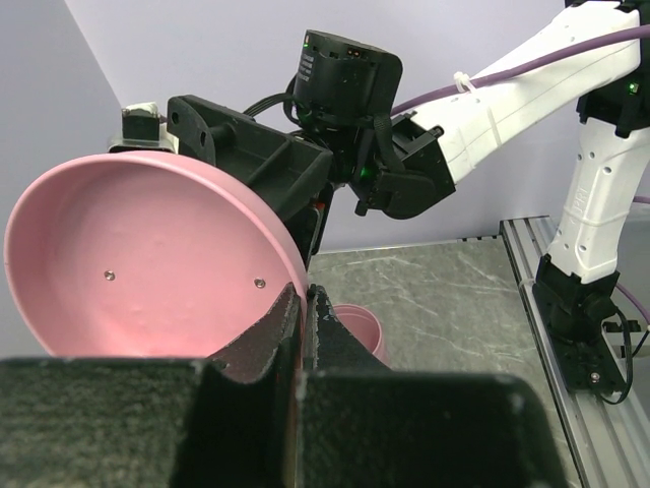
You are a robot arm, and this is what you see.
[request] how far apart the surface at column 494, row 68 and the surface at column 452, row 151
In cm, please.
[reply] 8.3 cm
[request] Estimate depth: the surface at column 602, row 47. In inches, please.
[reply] 12.2 in
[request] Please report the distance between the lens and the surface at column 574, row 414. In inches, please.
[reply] 19.9 in
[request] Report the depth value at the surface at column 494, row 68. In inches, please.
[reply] 12.8 in
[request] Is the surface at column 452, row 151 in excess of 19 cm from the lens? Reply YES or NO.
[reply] YES
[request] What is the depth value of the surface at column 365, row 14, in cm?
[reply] 62.5 cm
